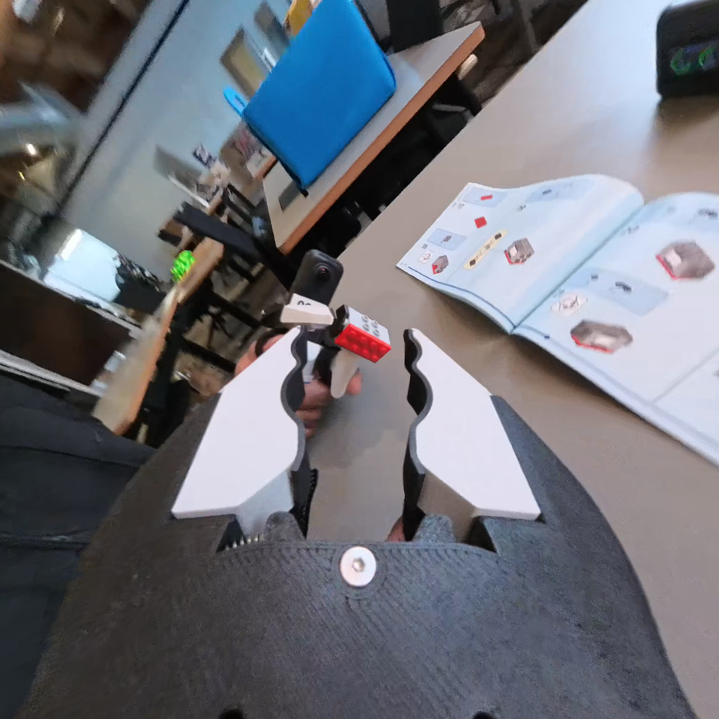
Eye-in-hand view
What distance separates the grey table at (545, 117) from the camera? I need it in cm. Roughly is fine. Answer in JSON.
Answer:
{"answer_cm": 33}
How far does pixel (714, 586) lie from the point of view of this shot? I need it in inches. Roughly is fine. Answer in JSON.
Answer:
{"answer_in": 5}
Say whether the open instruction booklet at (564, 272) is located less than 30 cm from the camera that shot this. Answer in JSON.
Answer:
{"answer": true}
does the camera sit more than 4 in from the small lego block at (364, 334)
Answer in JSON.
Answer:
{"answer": true}
